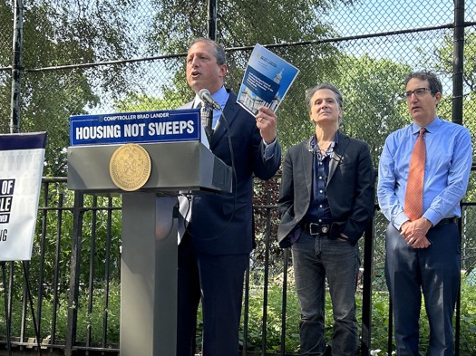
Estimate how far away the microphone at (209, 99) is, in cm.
268.4
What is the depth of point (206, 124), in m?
2.926
